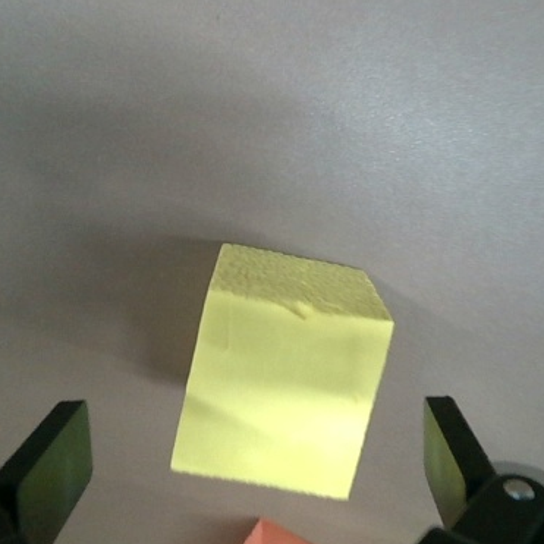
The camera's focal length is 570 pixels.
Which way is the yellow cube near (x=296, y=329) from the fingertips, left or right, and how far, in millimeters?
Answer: Right by 11mm
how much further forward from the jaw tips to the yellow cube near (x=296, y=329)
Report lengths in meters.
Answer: 0.011m
